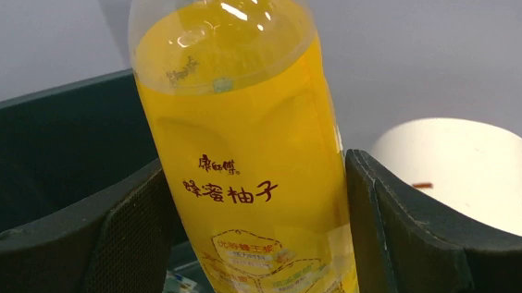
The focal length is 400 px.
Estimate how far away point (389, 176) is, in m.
0.113
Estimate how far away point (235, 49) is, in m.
0.092
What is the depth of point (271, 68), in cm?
9.5
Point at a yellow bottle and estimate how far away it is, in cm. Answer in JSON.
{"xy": [224, 38], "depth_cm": 9.2}
